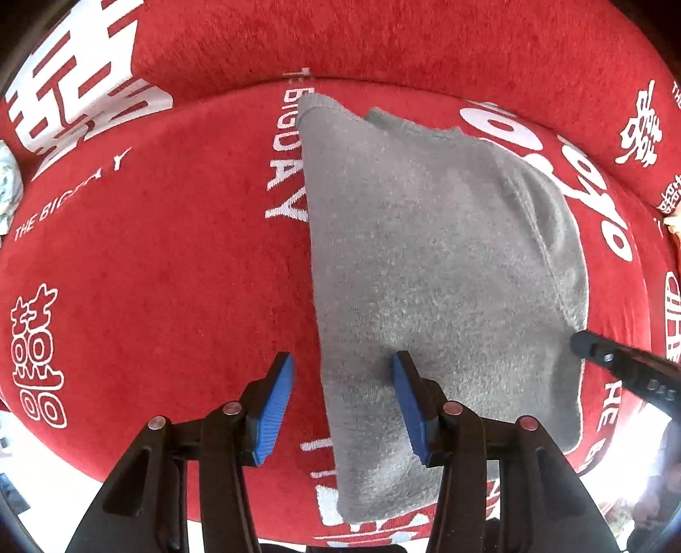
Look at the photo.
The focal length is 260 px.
[request] Which is closest to the camera between point column 399, row 387 and point column 168, row 195? Answer in a sentence.
[reply] Point column 399, row 387 sits closer.
[request] depth of point column 419, row 246
Answer in a sentence.
[reply] It's roughly 0.123 m from the lens.
[request] distance between point column 168, row 195 and point column 510, row 406? Answer in a sentence.
[reply] That's roughly 0.303 m.
[request] How far does point column 331, row 346 lie from the point of view of this shot? Tell me briefly.
[reply] Maybe 0.119 m.
